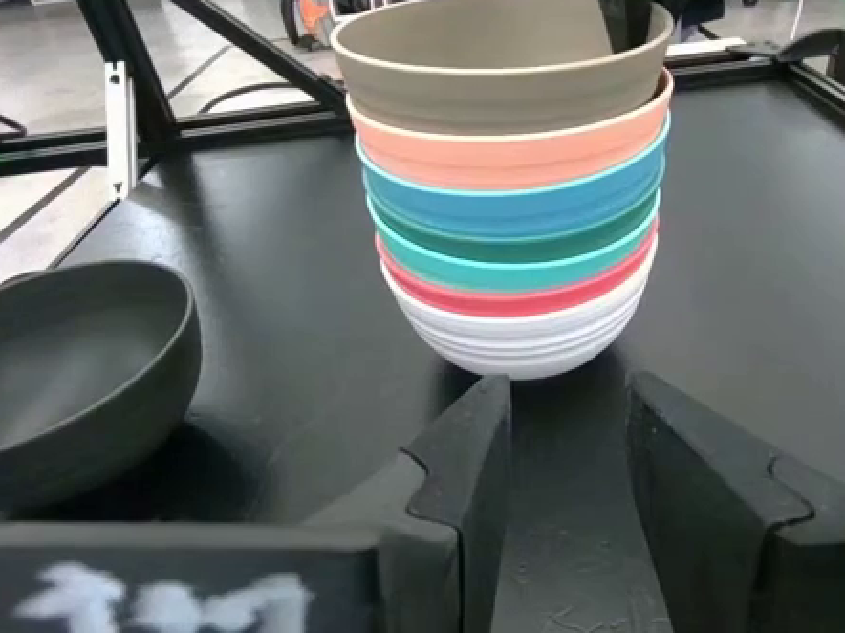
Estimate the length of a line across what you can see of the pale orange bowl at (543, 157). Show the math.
True span ≈ 12.2 cm
Edge pixels: (364, 149), (661, 122)
Span in the image = √((661 - 364)² + (149 - 122)²) = 298 px
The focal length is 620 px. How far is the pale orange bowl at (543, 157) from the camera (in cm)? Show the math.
Depth = focal length · true span / span in the image = 620 · 12.2 / 298 = 25.4 cm
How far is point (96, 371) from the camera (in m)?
0.369
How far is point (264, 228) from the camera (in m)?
0.561
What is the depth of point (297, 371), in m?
0.395
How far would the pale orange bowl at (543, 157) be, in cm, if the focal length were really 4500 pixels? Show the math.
Depth = focal length · true span / span in the image = 4500 · 12.2 / 298 = 184.2 cm
